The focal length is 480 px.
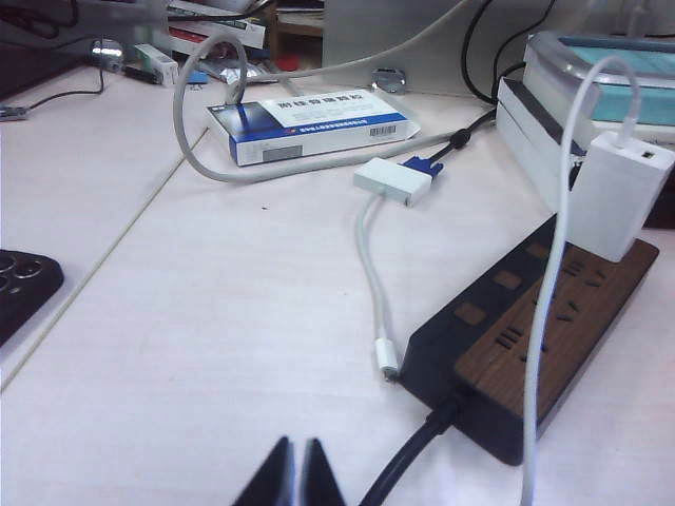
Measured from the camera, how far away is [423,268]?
33.8 centimetres

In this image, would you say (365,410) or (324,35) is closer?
(365,410)

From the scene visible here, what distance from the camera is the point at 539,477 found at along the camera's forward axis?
22.1 centimetres

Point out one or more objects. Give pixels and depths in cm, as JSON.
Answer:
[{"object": "white charger", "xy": [620, 195], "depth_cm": 28.6}, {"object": "white desk", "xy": [232, 348], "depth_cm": 26.9}, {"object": "black power strip", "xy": [523, 336], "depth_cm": 24.7}]

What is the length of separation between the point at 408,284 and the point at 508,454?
12.9cm

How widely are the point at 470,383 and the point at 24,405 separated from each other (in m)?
0.214

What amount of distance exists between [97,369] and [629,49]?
54.7cm

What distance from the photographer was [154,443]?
222 mm

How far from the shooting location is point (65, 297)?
11.48 inches

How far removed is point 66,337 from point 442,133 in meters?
0.417

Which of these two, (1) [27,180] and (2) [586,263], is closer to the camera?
(2) [586,263]

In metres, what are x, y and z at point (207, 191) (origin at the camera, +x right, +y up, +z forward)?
(-0.117, 0.053, 0.402)

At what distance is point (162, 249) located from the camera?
33.6cm

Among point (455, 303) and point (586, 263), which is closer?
point (455, 303)

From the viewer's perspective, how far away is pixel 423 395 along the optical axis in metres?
0.245

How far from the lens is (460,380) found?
0.222 m

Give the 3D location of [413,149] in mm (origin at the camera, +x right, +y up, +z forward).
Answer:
(70, 109, 494)

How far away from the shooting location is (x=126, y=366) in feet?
0.837
